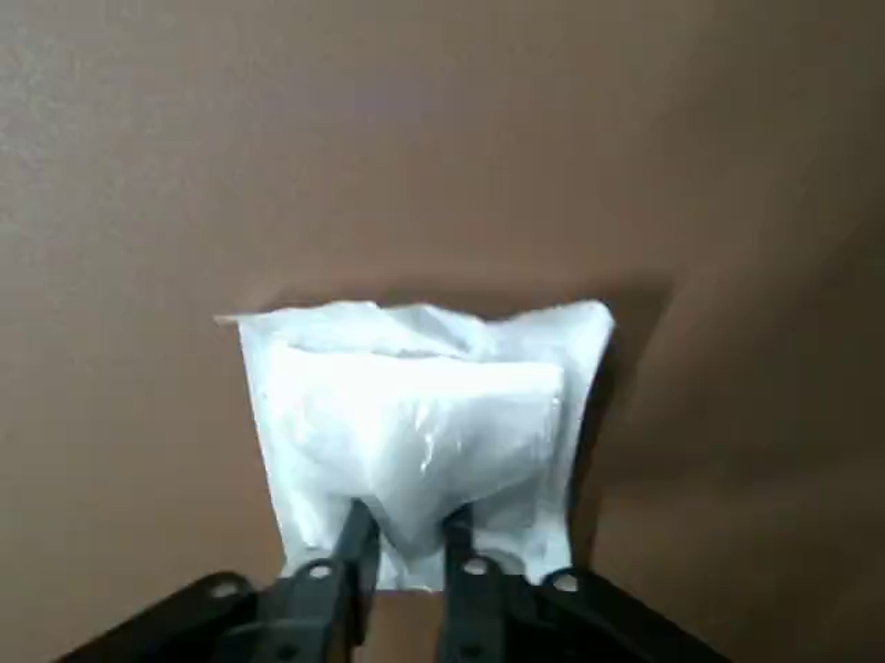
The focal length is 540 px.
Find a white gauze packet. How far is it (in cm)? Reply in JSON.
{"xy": [422, 410], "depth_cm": 12.0}
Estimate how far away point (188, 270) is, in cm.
12.7
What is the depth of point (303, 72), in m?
0.108
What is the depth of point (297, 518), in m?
0.146
